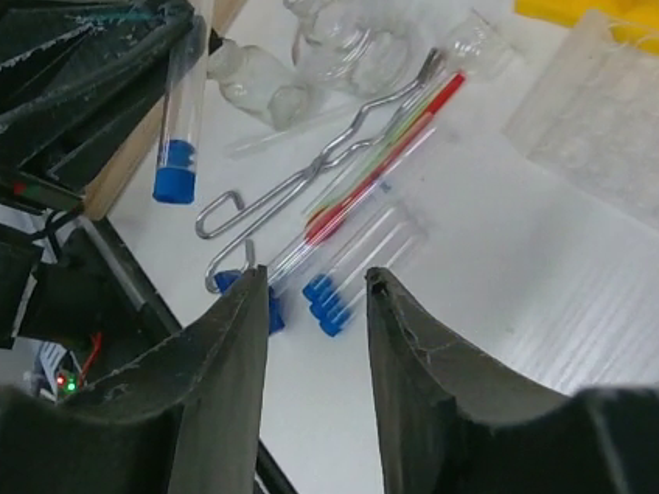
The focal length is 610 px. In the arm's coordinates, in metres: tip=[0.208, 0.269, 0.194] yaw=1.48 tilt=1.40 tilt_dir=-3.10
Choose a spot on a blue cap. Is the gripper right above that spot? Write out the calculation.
Blue cap: pixel (174, 184)
Spot straight below the gripper: (562, 386)
Offset right in the picture ≈ -0.049 m
Offset up in the picture ≈ 0.040 m
Picture right, in the arm's axes = (cos(yaw), sin(yaw)) = (cos(1.48), sin(1.48)) = (0.091, 0.996)
Picture up, in the arm's axes = (-sin(yaw), cos(yaw)) = (-0.996, 0.091)
Move = offset right × picture right + offset up × picture up = -0.049 × (0.091, 0.996) + 0.040 × (-0.996, 0.091) = (-0.044, -0.045) m
Target = tip + move = (0.208, 0.269) + (-0.044, -0.045) = (0.164, 0.224) m
Length of the move = √((-0.044)² + (-0.045)²) = 0.063 m
Lined up (within 0.02 m)? 0.063 ≥ 0.02, so no
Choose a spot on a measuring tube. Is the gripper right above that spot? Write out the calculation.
Measuring tube: pixel (188, 56)
Spot straight below the gripper: (562, 386)
Offset right in the picture ≈ -0.041 m
Offset up in the picture ≈ 0.082 m
Picture right, in the arm's axes = (cos(yaw), sin(yaw)) = (cos(1.48), sin(1.48)) = (0.091, 0.996)
Picture up, in the arm's axes = (-sin(yaw), cos(yaw)) = (-0.996, 0.091)
Move = offset right × picture right + offset up × picture up = -0.041 × (0.091, 0.996) + 0.082 × (-0.996, 0.091) = (-0.085, -0.033) m
Target = tip + move = (0.208, 0.269) + (-0.085, -0.033) = (0.123, 0.236) m
Length of the move = √((-0.085)² + (-0.033)²) = 0.091 m
Lined up (within 0.02 m)? 0.091 ≥ 0.02, so no
